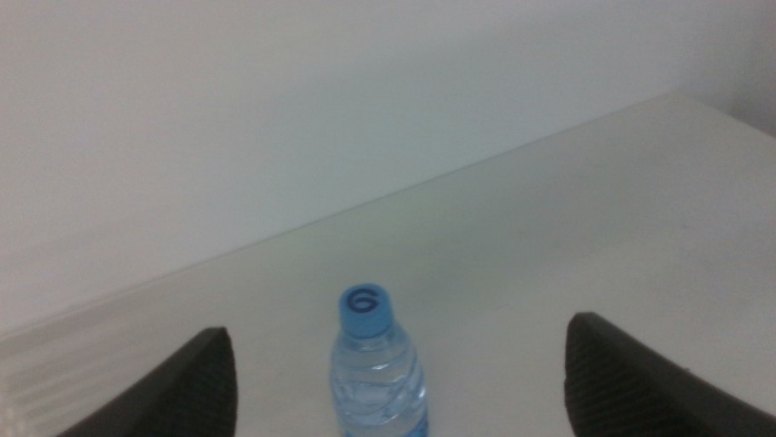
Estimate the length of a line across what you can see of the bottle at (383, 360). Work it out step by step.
Physical size ~ 5.7 cm
Opposite edges: (331, 364), (418, 358)
Size in the image = sqrt((418 - 331)**2 + (364 - 358)**2) = 87 px
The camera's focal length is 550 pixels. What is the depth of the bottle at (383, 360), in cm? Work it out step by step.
Distance = focal length * physical size / size in the image = 550 * 5.7 / 87 = 36.0 cm
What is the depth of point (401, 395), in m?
0.345
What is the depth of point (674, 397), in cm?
8.2
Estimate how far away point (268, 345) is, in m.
0.532
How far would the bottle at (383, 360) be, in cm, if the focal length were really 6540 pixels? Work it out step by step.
Distance = focal length * physical size / size in the image = 6540 * 5.7 / 87 = 428.5 cm
